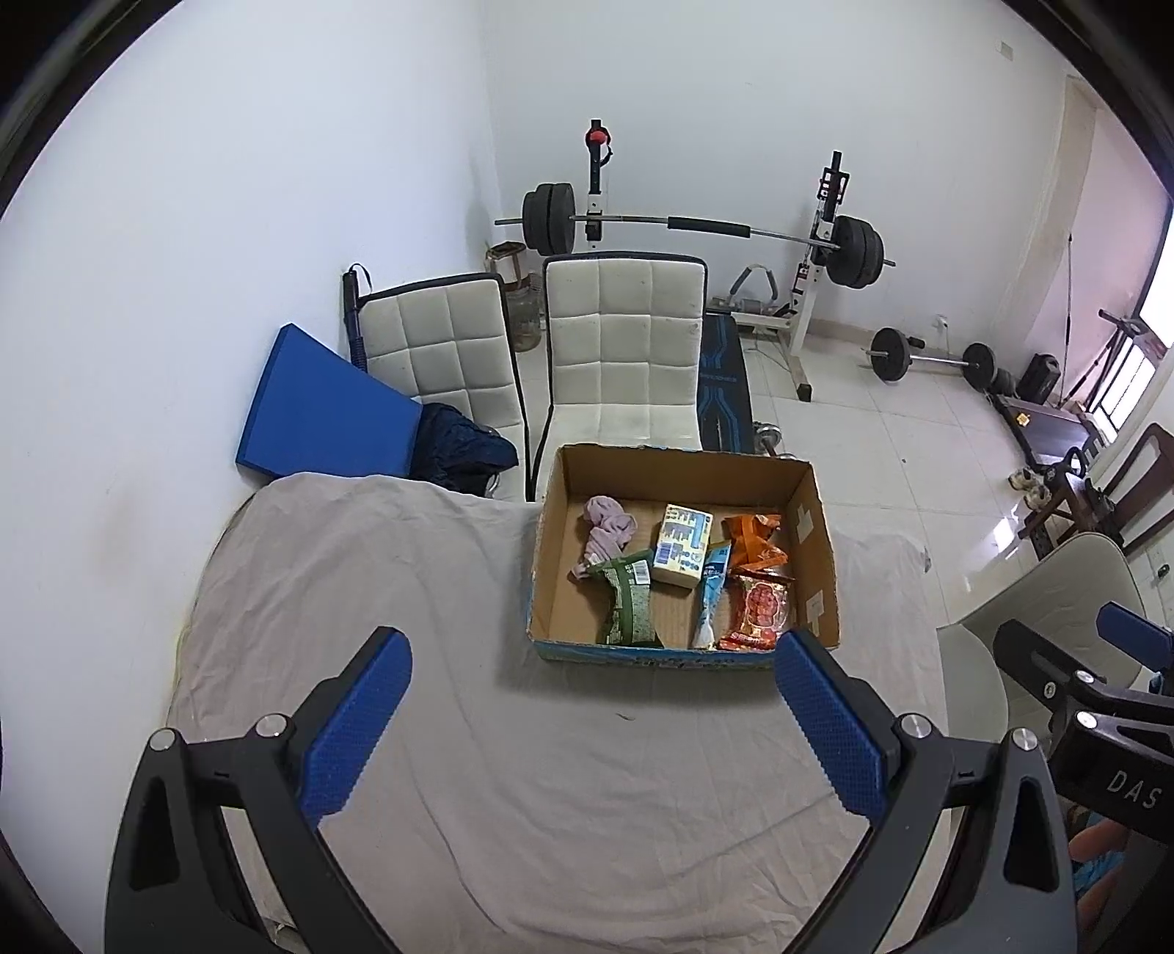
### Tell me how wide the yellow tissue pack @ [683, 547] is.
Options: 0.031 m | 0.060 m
0.060 m

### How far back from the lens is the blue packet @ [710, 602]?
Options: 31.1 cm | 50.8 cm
50.8 cm

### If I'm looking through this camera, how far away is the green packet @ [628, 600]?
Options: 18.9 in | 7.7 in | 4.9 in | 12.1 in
18.9 in

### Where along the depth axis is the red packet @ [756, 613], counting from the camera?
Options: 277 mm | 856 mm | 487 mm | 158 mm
487 mm

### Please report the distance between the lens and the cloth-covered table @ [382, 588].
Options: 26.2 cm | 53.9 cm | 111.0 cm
53.9 cm

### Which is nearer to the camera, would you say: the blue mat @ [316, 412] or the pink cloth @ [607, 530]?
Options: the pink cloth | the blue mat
the pink cloth

